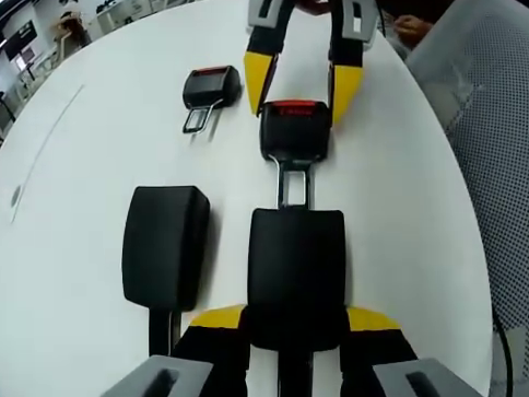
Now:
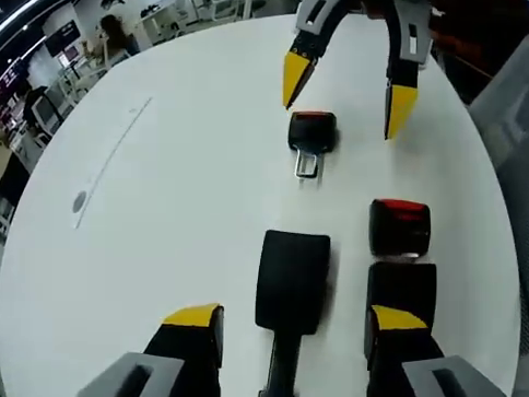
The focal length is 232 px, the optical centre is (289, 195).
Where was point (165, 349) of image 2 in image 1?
on the gripper
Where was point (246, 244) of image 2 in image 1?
hidden
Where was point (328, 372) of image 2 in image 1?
hidden
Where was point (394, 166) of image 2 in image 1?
hidden
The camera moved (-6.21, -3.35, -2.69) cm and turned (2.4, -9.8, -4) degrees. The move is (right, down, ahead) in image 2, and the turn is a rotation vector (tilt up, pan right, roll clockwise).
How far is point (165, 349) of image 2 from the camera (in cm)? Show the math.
Match in image 1: it moves with the camera, so can't triangulate
Estimated depth ≈ 6.2 cm
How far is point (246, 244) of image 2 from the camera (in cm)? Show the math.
Match in image 1: hidden, so can't triangulate
Estimated depth ≈ 20.1 cm
